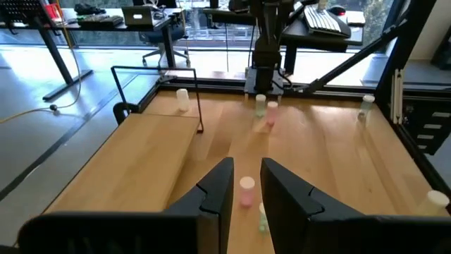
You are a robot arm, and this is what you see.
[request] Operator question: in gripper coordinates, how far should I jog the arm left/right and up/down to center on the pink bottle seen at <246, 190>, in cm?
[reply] right: 2.2; down: 18.4
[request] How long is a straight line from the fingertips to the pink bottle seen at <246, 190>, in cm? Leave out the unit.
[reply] 30.7
